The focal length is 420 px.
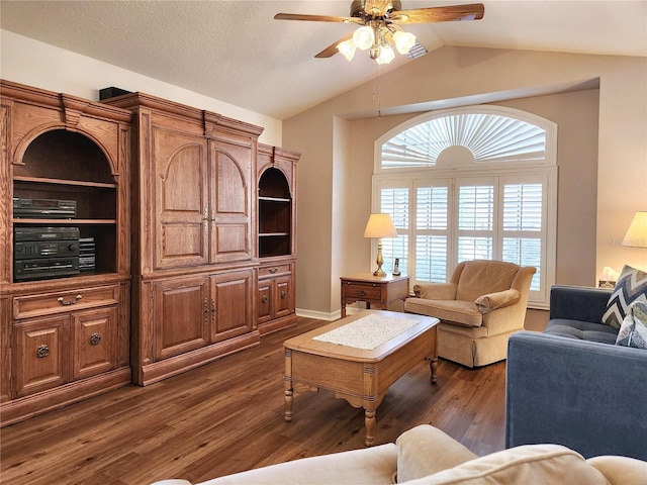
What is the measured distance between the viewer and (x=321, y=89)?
5.05 m

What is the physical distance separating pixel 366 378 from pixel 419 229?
126 inches

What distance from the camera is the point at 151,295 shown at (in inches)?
129

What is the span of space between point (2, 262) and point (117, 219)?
31.9 inches

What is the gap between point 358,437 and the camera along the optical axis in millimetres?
2461

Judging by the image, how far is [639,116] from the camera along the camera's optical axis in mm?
3672

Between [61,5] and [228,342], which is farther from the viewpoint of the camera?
[228,342]

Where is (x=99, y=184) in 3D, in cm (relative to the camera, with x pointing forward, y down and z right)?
(309, -43, -167)

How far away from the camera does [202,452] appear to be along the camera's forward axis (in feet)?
7.48

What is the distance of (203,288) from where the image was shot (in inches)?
146

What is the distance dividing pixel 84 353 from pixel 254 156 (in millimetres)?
2343

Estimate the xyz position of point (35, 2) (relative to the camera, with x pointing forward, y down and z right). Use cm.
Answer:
(276, -160, -191)

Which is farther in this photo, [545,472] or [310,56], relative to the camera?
[310,56]

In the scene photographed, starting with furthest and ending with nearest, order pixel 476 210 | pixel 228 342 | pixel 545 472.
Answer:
pixel 476 210 > pixel 228 342 > pixel 545 472

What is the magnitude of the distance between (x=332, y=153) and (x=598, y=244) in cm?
309

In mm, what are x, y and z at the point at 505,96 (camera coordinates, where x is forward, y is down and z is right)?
(4480, -1576, 1969)

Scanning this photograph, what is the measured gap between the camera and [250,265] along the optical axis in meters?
4.21

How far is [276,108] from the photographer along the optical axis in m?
5.26

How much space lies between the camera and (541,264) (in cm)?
450

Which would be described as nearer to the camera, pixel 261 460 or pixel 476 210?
pixel 261 460

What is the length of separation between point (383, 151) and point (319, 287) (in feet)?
6.50

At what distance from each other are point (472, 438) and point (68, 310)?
275 cm

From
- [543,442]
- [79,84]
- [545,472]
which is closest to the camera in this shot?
[545,472]
